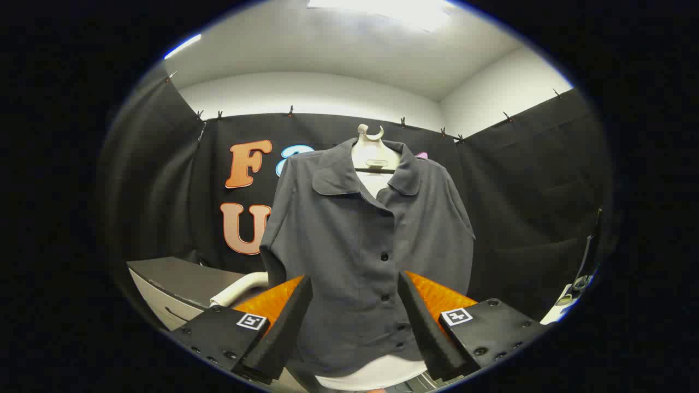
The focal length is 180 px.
**Question:** Can you tell how far the dark grey button-up collared shirt at (365, 240) is from the camera? A rough figure will do. Reply in plain English.
**Answer:** It's roughly 13 inches from the lens.

**Question:** Can you tell how far the point at (246, 252) is from the camera? A rough figure will do. Reply in plain English.
**Answer:** It's roughly 34 inches from the lens.

**Question:** Can you tell how far the point at (283, 95) is from the camera? A rough figure will do. Reply in plain English.
**Answer:** It's roughly 67 inches from the lens.

**Question:** Can you tell how far the point at (281, 306) is from the camera? A rough figure will do. Reply in plain English.
**Answer:** It's roughly 3 inches from the lens.

**Question:** Can you tell how far the point at (454, 290) is from the camera? A rough figure will do. Reply in plain English.
**Answer:** It's roughly 12 inches from the lens.

